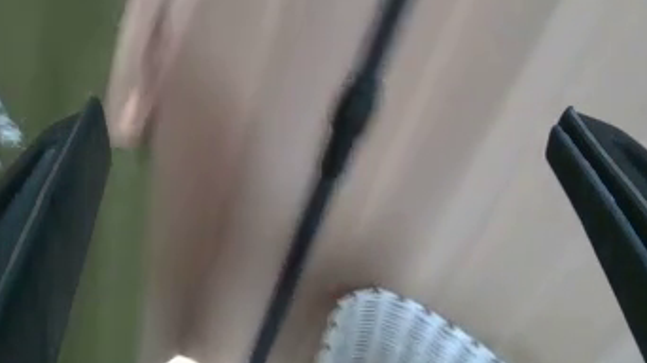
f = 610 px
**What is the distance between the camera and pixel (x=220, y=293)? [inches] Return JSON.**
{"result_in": 38.4}

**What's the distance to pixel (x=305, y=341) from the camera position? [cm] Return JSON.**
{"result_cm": 104.2}

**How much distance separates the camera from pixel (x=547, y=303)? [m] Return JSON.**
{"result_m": 1.004}

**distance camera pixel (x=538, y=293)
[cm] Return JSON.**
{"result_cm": 98.1}

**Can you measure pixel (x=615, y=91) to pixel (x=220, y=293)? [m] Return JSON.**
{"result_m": 0.629}

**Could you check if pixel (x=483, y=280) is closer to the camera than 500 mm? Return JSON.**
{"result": false}

